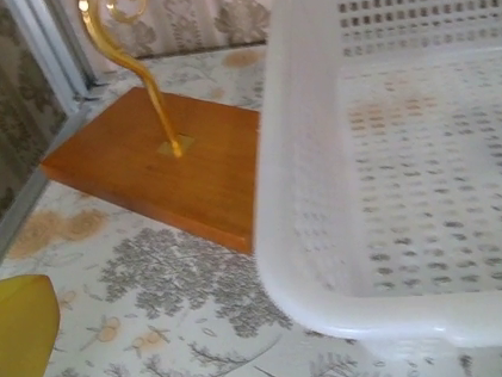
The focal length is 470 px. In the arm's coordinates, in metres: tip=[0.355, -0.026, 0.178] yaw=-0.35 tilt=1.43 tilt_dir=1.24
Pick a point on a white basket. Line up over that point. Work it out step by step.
White basket: at (298, 195)
Going straight down, the gripper lands: below the picture
Error right in the picture ≈ -0.003 m
Error up in the picture ≈ 0.102 m
Picture right, in the arm's axes = (cos(yaw), sin(yaw)) = (cos(-0.35), sin(-0.35)) = (0.939, -0.343)
Picture up, in the arm's axes = (-sin(yaw), cos(yaw)) = (0.343, 0.939)
Move = error right · picture right + error up · picture up = -0.003 · (0.939, -0.343) + 0.102 · (0.343, 0.939) = (0.032, 0.097) m
New position = tip + move = (0.355, -0.026) + (0.032, 0.097) = (0.387, 0.071) m
Length of the move = √(0.032² + 0.097²) = 0.102 m
Lined up already (within 0.02 m)? 0.102 ≥ 0.02, so no
